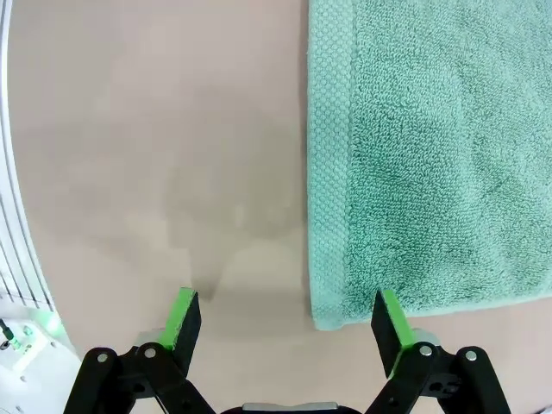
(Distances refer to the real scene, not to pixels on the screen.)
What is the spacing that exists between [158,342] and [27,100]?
0.129 meters

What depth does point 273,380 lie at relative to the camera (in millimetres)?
179

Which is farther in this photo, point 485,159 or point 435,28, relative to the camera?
point 485,159

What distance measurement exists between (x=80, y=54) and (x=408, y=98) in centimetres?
14.1

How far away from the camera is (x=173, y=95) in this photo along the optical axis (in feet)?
0.372

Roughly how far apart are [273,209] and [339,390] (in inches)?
5.45

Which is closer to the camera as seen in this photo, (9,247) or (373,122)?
(373,122)

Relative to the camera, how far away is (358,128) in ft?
0.388

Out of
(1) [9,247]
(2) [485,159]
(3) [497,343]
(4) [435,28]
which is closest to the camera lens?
(4) [435,28]

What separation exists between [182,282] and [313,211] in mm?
73

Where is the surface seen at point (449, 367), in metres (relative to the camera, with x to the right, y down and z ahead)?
(0.057, 0.051, 0.084)

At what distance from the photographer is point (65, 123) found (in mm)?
115

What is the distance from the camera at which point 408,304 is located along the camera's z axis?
6.09 inches

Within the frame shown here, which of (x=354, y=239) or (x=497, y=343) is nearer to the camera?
(x=354, y=239)

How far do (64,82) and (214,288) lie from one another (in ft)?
0.402

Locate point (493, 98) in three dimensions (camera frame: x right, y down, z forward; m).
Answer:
(0.099, -0.053, 0.112)

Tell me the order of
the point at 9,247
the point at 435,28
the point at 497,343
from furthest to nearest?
the point at 9,247, the point at 497,343, the point at 435,28

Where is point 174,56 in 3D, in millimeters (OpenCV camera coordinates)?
(-40, -62, 107)

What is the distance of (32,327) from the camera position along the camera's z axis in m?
0.322

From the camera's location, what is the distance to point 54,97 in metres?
0.110

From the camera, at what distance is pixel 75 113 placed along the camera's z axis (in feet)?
0.373

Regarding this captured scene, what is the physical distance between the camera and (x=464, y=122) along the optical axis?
11.7 centimetres
